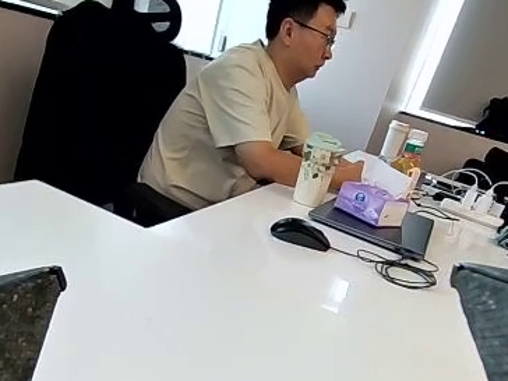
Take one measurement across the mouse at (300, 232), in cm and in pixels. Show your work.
Physical size: about 9.4 cm
Edge pixels: (274, 225), (328, 240)
Apparent size = sqrt((328 - 274)^2 + (240 - 225)^2) = 56 px
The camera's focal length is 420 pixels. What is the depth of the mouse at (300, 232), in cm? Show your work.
Distance from the camera = focal length * physical size / apparent size = 420 * 9.4 / 56 = 70.5 cm
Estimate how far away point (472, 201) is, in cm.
122.3
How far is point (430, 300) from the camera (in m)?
0.642
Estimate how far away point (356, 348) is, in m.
0.474
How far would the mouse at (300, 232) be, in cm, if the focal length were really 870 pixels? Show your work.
Distance from the camera = focal length * physical size / apparent size = 870 * 9.4 / 56 = 146.0 cm
